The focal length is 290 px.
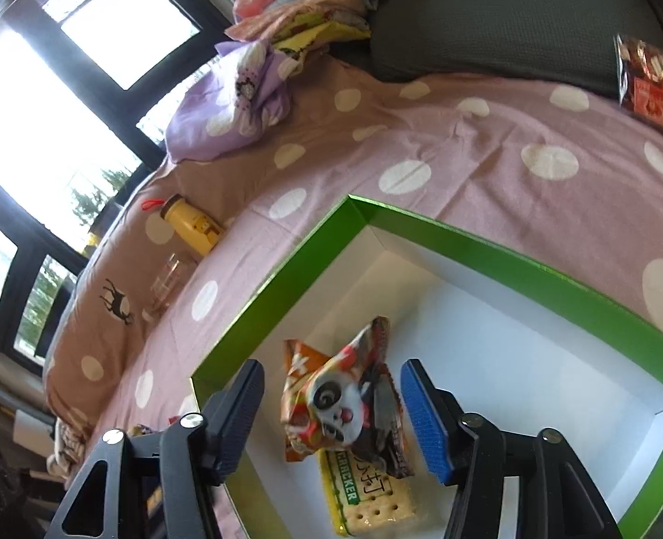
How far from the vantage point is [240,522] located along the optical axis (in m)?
0.104

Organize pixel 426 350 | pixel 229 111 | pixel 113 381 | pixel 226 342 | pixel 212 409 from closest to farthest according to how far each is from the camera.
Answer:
pixel 212 409 → pixel 426 350 → pixel 226 342 → pixel 229 111 → pixel 113 381

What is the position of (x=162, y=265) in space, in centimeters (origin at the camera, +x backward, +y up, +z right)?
(-53.7, 1.5, -35.9)

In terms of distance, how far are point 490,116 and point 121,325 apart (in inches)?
32.09

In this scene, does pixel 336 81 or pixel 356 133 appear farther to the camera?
pixel 336 81

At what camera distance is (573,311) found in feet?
0.339

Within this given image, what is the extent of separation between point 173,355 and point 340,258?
33.1 cm

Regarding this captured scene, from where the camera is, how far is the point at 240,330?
0.714 feet

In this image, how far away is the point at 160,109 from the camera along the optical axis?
96.1 cm

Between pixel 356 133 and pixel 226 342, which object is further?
pixel 356 133

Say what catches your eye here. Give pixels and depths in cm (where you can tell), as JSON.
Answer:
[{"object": "panda snack bag", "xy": [355, 405], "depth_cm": 11.8}, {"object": "cracker pack", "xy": [373, 498], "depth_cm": 12.8}, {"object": "glass", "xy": [168, 279]}, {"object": "red snack bag", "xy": [648, 81]}, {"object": "orange snack bag", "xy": [297, 391]}, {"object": "yellow bottle", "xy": [192, 225], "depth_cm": 51.0}]

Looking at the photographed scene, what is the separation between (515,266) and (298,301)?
0.167 meters

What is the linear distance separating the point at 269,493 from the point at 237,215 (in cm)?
50.0

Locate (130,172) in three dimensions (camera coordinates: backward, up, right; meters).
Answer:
(-1.009, 0.454, -0.896)

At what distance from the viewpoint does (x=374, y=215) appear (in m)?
0.219

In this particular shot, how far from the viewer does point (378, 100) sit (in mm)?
529

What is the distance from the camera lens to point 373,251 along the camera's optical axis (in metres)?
0.259

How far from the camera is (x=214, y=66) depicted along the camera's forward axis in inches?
21.87
